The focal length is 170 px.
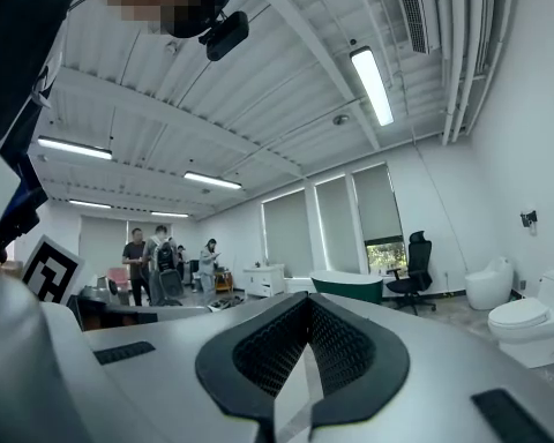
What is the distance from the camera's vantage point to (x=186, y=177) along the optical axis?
2.91 metres

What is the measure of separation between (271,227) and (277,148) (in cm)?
224.9

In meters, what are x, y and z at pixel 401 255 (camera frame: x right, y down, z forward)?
(2.105, 0.629, 2.525)

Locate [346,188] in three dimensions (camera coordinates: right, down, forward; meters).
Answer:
(1.406, -0.664, 3.298)

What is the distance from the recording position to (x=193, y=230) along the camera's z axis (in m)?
6.99

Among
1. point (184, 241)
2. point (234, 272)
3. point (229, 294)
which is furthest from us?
point (184, 241)

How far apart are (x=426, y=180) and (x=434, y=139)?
0.81 m

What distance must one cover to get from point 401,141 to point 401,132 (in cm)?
16.8

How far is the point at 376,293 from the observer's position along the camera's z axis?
2179mm

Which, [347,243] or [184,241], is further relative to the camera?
[184,241]

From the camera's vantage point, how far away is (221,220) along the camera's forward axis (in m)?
6.09

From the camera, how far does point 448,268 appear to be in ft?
6.12

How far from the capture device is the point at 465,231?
1709 mm

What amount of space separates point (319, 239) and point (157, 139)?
11.264 feet

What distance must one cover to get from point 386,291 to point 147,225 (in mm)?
7097

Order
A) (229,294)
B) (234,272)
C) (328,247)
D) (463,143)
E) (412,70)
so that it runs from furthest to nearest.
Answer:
1. (234,272)
2. (229,294)
3. (328,247)
4. (463,143)
5. (412,70)

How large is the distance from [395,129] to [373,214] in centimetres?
157.1

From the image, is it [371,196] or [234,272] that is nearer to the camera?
[371,196]

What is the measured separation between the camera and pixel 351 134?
2.49 m

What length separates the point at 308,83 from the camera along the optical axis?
5.149 ft

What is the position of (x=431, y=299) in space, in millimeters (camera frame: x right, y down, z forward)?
(2322, 1285, 1970)

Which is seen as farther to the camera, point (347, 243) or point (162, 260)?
point (347, 243)

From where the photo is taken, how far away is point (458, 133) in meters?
1.68
